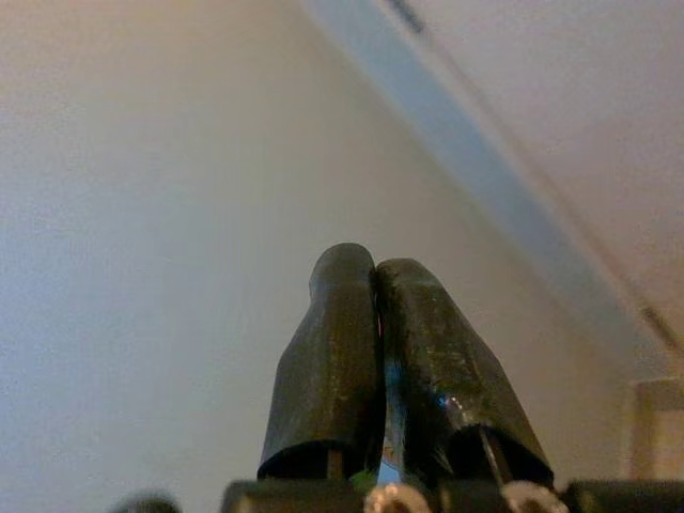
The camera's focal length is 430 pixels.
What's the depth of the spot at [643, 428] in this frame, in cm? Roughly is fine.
81
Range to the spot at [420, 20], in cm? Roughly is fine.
60
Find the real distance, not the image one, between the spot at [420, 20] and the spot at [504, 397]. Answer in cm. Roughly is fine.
65
